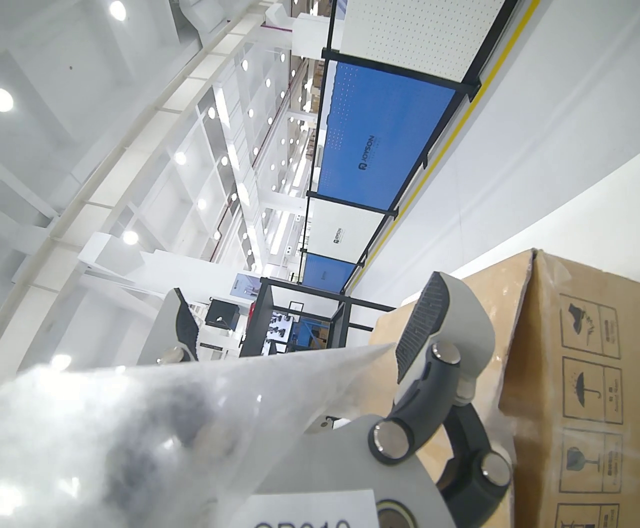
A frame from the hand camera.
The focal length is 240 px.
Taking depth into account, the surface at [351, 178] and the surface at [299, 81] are 4.84 metres apart.
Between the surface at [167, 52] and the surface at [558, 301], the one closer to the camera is the surface at [558, 301].
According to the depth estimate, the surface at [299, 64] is 5.61 metres from the camera.
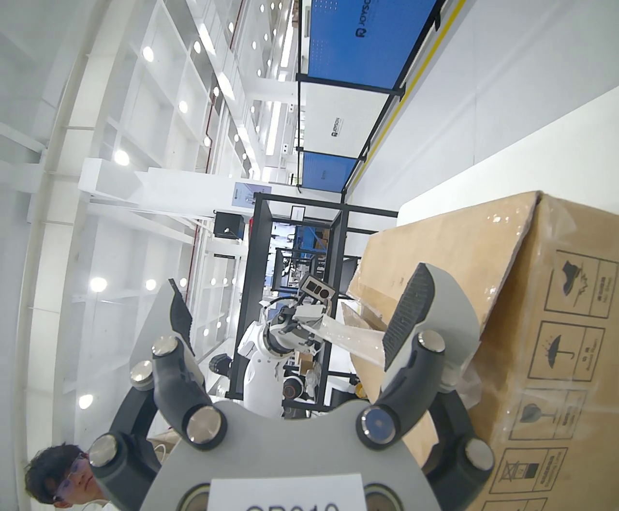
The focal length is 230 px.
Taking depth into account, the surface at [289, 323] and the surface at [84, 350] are 4.27 metres apart.
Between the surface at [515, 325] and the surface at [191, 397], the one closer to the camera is the surface at [191, 397].
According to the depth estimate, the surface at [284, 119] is 5.35 metres from the camera.
